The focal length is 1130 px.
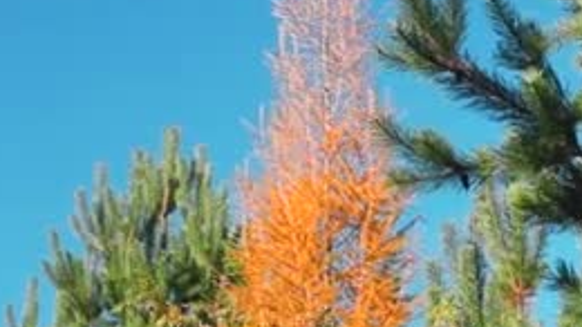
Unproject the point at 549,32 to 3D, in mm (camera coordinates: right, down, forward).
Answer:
(976, -494, 4254)

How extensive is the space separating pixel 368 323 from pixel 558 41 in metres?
4.23

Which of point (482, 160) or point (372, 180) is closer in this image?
point (482, 160)

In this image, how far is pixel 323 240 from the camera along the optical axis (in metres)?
8.76

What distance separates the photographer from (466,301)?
6.86m

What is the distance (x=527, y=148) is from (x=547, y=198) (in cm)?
17

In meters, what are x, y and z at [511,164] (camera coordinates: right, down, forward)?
(0.69, 0.00, 3.52)

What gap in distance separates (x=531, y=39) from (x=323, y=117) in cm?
645

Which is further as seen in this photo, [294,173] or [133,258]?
[133,258]

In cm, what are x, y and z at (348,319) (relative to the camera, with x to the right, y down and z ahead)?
(42, 115, 835)

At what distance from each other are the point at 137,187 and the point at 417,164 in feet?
34.2

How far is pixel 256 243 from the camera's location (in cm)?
903

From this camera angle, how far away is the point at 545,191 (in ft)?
11.5

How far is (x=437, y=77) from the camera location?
3620mm

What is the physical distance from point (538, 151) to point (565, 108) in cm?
15

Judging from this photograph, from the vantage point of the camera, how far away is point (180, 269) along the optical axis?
12.8 m

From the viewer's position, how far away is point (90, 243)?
13633 mm

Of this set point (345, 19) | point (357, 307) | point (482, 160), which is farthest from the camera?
point (345, 19)

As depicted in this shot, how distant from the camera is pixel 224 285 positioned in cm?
1051

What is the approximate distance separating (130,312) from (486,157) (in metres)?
9.21

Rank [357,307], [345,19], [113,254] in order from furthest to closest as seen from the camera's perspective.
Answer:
[113,254] > [345,19] > [357,307]

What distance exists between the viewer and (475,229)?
266 inches
